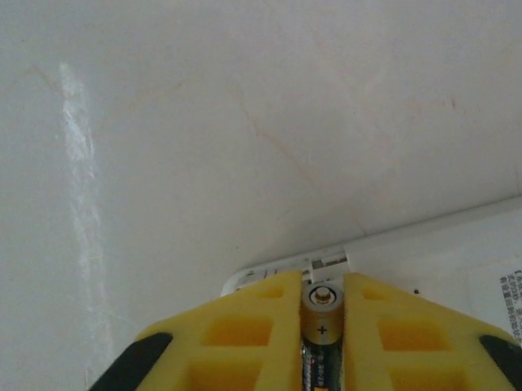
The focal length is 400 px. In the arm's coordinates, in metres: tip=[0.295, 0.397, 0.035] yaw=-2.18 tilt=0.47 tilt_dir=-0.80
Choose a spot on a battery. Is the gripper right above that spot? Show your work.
Battery: pixel (322, 303)
Spot straight below the gripper: (324, 291)
Error right in the image ≈ -0.002 m
Error up in the image ≈ 0.003 m
Image right, in the arm's axes = (cos(yaw), sin(yaw)) = (cos(-2.18), sin(-2.18)) = (-0.572, -0.820)
Image up, in the arm's axes = (-sin(yaw), cos(yaw)) = (0.820, -0.572)
Move = error right · image right + error up · image up = -0.002 · (-0.572, -0.820) + 0.003 · (0.820, -0.572) = (0.004, 0.000) m
Goal = tip + move = (0.295, 0.397) + (0.004, 0.000) = (0.299, 0.397) m
Length of the move = √(0.004² + 0.000²) = 0.004 m
Lined up (within 0.02 m)? 0.004 < 0.02, so yes
